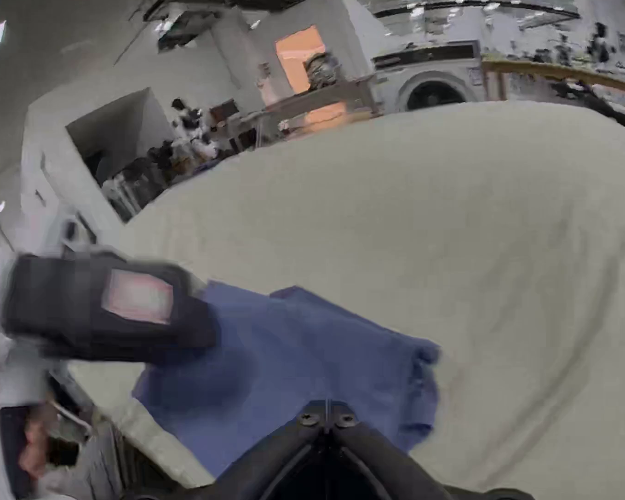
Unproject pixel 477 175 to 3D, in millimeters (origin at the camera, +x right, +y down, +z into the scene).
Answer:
(244, -120, 336)

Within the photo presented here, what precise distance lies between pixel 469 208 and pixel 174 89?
6.147 meters

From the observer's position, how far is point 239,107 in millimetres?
5847

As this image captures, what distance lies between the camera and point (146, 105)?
4.209 metres

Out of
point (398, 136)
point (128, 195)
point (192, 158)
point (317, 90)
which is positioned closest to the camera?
point (398, 136)

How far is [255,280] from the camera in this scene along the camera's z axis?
31.6 cm

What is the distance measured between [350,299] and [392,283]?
0.042 metres

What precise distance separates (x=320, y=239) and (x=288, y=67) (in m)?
7.089

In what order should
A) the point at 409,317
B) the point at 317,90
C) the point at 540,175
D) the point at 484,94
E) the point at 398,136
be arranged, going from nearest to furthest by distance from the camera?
the point at 409,317
the point at 540,175
the point at 398,136
the point at 484,94
the point at 317,90

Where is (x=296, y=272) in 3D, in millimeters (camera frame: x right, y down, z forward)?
(-18, 26, 298)

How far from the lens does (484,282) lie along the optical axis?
19.3 cm

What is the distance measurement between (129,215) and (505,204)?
5.028m

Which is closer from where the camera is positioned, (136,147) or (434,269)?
(434,269)

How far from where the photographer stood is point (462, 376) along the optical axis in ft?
0.474

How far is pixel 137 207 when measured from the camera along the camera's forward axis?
13.013 ft

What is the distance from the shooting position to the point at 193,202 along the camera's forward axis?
773mm

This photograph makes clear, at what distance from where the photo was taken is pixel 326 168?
1.847 feet

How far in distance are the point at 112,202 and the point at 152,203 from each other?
3.539 metres

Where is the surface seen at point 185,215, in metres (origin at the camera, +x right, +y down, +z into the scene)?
(-0.359, -0.107, 0.690)

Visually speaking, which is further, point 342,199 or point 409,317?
point 342,199

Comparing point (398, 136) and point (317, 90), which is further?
point (317, 90)

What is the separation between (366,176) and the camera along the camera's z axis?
453 millimetres

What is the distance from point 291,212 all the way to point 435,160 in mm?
273
